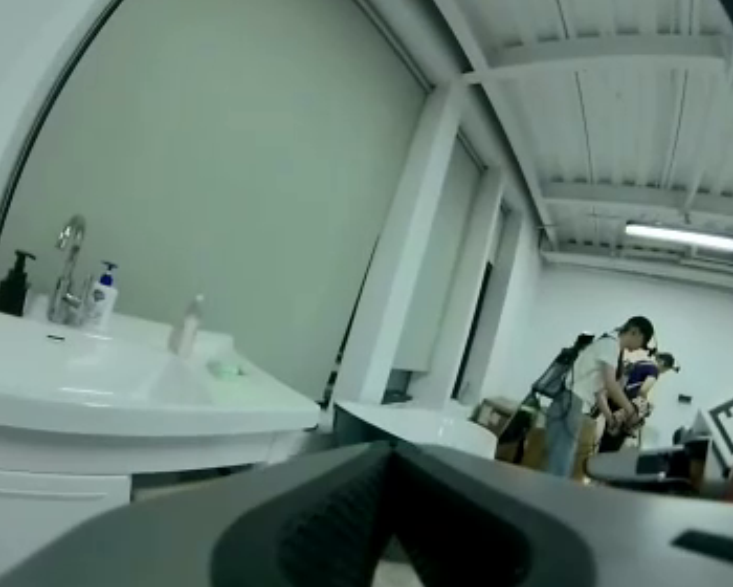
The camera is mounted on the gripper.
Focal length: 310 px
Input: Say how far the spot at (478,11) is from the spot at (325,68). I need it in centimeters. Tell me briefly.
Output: It comes to 105 centimeters.
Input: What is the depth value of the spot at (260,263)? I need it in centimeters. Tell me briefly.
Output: That's 127 centimeters.
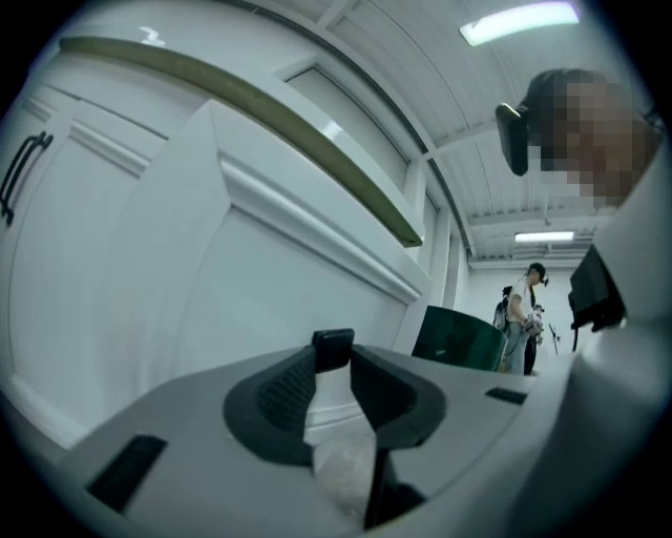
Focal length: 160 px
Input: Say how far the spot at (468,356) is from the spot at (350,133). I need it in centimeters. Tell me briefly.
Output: It comes to 169 centimeters.
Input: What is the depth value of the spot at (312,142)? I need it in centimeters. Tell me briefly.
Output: That's 17 centimeters.
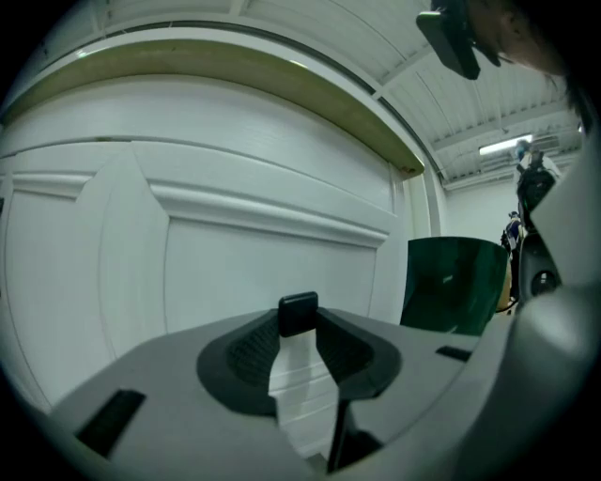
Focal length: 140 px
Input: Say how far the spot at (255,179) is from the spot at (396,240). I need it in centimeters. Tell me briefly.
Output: It comes to 18 centimeters.
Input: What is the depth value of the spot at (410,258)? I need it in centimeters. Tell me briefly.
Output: That's 54 centimeters.
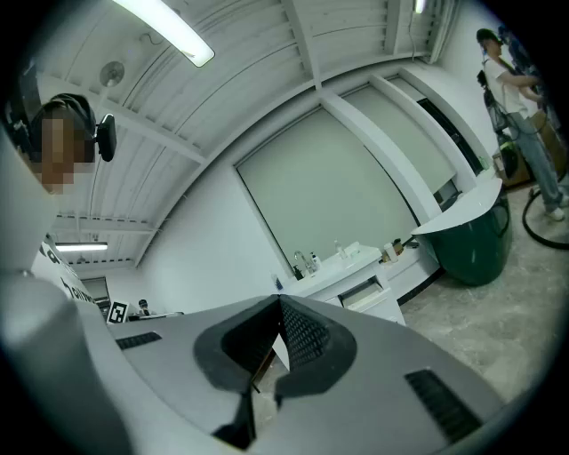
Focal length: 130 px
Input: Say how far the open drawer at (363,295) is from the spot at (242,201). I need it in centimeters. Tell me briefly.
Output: It comes to 151 centimeters.
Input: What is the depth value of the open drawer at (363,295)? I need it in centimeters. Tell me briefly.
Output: That's 76 centimeters.
